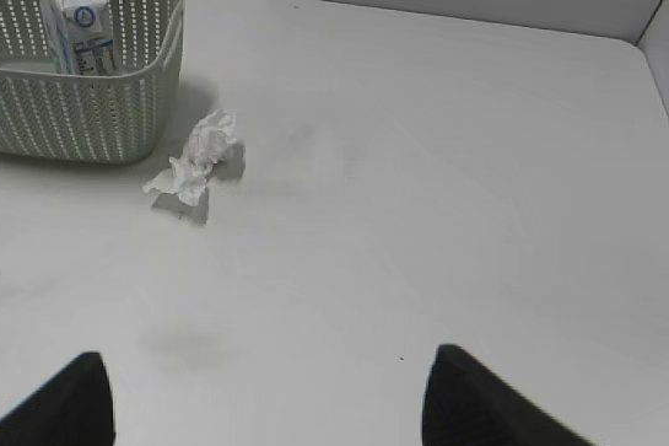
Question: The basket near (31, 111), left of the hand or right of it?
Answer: left

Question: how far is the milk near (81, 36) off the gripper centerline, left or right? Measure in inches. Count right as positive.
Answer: -5

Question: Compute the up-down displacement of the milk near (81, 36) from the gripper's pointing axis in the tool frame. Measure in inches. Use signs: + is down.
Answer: -2

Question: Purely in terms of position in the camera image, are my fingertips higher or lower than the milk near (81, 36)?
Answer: lower

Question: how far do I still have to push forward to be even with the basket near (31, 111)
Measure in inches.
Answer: 13

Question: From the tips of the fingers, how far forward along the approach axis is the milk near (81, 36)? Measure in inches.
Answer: 15

